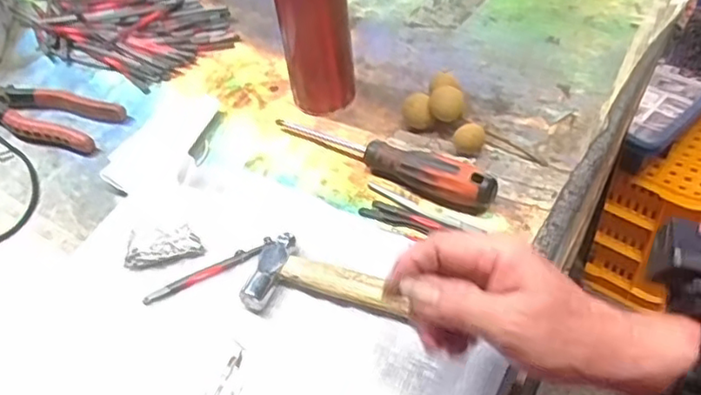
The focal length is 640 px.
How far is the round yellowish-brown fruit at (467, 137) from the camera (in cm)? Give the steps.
Edge pixels: (469, 122), (469, 156)
Actual size across the line of sight ≈ 2.8 cm
Size in pixels = 156 − 122 = 34 px
Depth = focal length × actual size / size in pixels = 640 × 2.8 / 34 = 52.7 cm
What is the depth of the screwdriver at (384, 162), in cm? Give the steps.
Edge pixels: (277, 124), (495, 198)
Actual size across the line of sight ≈ 18.7 cm
Size in pixels = √((495 − 277)² + (198 − 124)²) = 230 px
Depth = focal length × actual size / size in pixels = 640 × 18.7 / 230 = 52.0 cm
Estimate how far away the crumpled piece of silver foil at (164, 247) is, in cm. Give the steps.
Edge pixels: (124, 260), (205, 249)
Actual size across the line of sight ≈ 6.1 cm
Size in pixels = √((205 − 124)² + (260 − 249)²) = 82 px
Depth = focal length × actual size / size in pixels = 640 × 6.1 / 82 = 47.6 cm
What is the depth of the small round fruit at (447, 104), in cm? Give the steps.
Edge pixels: (447, 85), (447, 122)
Actual size across the line of sight ≈ 3.1 cm
Size in pixels = 122 − 85 = 37 px
Depth = focal length × actual size / size in pixels = 640 × 3.1 / 37 = 53.6 cm
